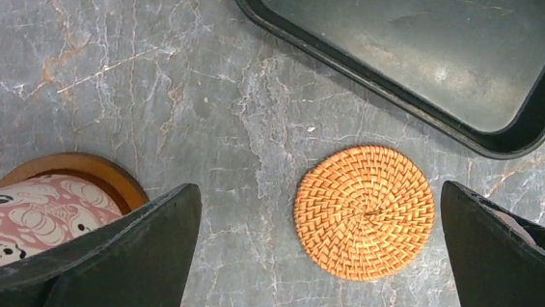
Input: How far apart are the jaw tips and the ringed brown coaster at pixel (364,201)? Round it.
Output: That's about 6 inches.
